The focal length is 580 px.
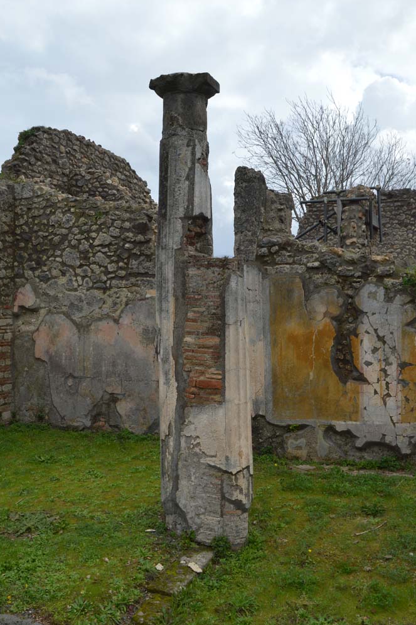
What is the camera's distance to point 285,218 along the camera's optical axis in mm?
6876

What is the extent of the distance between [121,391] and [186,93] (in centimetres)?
402

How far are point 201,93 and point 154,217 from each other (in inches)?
121

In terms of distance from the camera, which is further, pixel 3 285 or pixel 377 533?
pixel 3 285

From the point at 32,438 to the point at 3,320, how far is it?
5.29 feet

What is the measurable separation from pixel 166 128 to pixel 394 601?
3381mm

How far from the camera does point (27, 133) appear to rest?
8.62 m

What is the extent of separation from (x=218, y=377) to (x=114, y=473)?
2.31 metres

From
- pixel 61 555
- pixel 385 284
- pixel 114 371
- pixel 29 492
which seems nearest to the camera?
pixel 61 555

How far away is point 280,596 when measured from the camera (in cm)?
329

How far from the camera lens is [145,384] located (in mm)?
7051

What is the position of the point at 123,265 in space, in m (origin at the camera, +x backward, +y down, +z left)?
(-7.22, -0.59, 1.05)

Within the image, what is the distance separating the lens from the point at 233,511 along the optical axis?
152 inches

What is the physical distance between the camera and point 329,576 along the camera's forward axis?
3.54 meters

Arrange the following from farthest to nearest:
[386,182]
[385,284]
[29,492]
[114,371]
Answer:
1. [386,182]
2. [114,371]
3. [385,284]
4. [29,492]

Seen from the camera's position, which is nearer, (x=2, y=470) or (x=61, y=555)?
(x=61, y=555)

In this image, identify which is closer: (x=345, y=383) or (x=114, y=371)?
(x=345, y=383)

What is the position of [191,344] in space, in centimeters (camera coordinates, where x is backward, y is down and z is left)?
(-399, 22, 11)

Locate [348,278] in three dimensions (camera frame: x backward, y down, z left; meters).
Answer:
(-6.14, -0.36, -1.49)

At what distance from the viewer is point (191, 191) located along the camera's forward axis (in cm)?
406

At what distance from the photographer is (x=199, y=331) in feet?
13.0

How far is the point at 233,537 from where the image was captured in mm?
3857

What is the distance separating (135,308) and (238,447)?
11.6 ft
